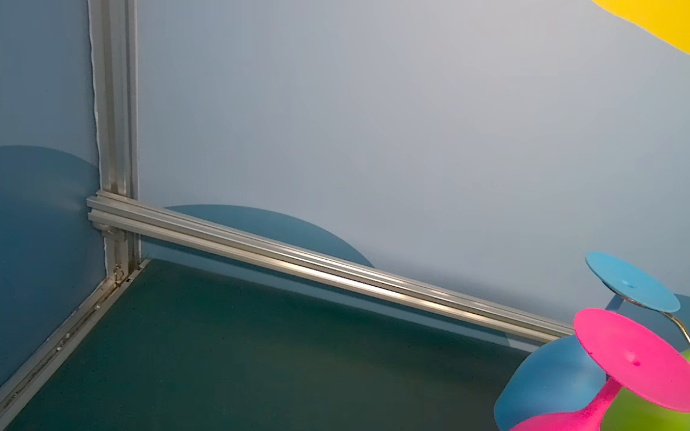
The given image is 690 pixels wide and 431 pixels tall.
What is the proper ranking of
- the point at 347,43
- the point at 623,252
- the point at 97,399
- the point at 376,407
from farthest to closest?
the point at 623,252, the point at 347,43, the point at 376,407, the point at 97,399

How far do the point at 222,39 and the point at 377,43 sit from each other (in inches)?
7.20

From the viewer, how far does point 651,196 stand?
55.3cm

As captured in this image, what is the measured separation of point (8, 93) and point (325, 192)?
32.6cm

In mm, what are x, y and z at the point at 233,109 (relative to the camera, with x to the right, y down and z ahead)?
(-135, -120, 579)

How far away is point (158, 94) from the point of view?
1.919 feet

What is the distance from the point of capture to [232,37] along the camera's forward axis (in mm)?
546

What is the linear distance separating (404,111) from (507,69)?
139 millimetres

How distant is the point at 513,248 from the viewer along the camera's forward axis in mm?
613

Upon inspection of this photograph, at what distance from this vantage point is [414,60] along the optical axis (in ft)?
1.720

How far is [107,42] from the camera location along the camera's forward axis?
54.8 cm

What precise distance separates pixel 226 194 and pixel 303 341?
226 millimetres

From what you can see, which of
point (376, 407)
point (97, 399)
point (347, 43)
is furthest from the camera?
point (347, 43)

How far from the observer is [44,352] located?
0.511m

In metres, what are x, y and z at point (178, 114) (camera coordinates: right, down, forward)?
(-0.204, -0.114, 0.591)

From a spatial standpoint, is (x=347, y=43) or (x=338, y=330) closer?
(x=347, y=43)

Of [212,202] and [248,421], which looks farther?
[212,202]

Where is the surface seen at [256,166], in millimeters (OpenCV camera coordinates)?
(-116, -56, 606)

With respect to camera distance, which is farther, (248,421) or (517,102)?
(517,102)

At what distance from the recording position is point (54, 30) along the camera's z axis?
49.9 centimetres

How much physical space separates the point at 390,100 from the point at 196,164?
278mm

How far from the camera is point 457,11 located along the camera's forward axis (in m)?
0.497

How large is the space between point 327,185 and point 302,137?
6.8cm
